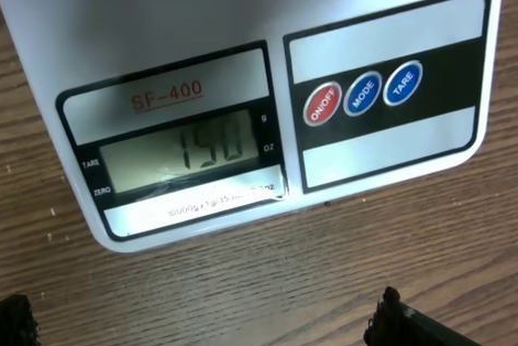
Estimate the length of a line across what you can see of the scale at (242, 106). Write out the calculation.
Real size ≈ 15.5 cm
Edges: (45, 121), (486, 121)
Size in the image = 486 - 45 = 441 px
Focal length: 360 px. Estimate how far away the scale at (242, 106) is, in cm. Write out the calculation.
Depth = focal length · real size / size in the image = 360 · 15.5 / 441 = 12.7 cm
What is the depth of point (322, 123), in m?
0.123
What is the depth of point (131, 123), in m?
0.115
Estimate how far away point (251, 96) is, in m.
0.116
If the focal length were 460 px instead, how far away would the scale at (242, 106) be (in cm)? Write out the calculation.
Depth = focal length · real size / size in the image = 460 · 15.5 / 441 = 16.2 cm
